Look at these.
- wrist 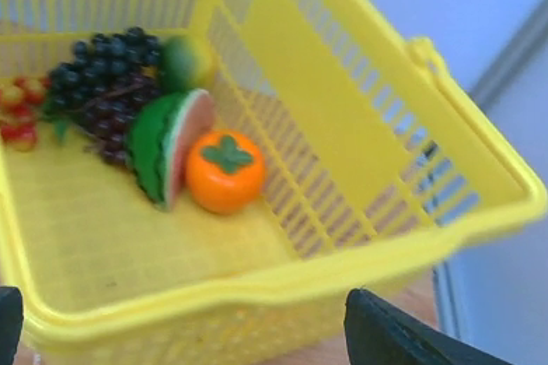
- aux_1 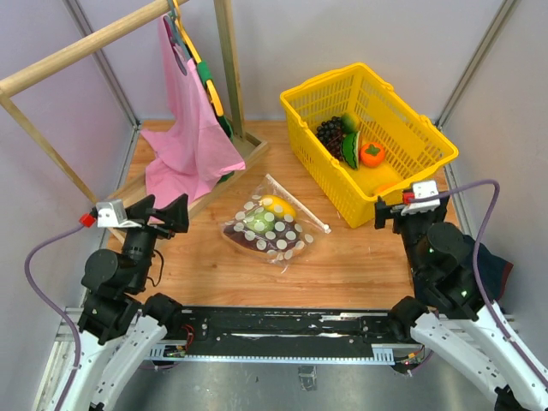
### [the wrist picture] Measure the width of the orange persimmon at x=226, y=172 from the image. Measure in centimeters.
7.9

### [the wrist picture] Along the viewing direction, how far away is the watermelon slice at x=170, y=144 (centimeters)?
52.7

